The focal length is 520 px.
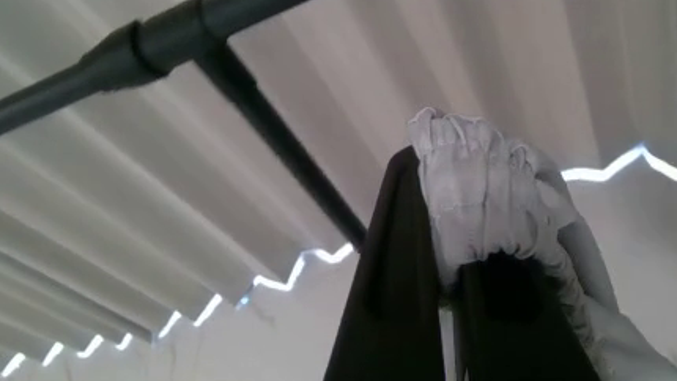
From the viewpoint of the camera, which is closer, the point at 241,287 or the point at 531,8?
the point at 531,8

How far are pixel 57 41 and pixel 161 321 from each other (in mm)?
1069

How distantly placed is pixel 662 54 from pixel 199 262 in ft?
4.535

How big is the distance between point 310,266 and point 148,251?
1.613 ft

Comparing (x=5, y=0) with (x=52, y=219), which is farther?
(x=52, y=219)

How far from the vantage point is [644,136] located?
1273mm

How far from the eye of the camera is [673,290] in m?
1.109

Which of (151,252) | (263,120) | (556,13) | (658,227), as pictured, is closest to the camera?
(263,120)

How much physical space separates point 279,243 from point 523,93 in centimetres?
87.4

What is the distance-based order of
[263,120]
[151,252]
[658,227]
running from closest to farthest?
[263,120] → [658,227] → [151,252]

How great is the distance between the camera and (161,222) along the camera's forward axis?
1.482 meters

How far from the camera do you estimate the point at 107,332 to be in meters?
1.856

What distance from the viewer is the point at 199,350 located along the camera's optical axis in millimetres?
1723

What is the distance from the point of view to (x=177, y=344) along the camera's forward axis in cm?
178.6

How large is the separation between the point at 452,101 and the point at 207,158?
0.644m

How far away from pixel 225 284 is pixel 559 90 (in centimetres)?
118.1

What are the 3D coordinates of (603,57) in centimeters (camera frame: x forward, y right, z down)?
(108.7, 60.1, -30.1)

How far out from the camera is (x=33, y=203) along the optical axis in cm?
136.9

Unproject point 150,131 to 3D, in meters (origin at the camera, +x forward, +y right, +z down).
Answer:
(1.260, -0.446, -0.142)

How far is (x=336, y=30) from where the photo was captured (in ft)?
3.485

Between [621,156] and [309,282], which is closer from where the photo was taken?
[621,156]

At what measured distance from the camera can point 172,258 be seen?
1582 mm

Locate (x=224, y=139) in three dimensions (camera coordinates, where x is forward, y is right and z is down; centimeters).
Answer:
(128.2, -27.6, -12.6)
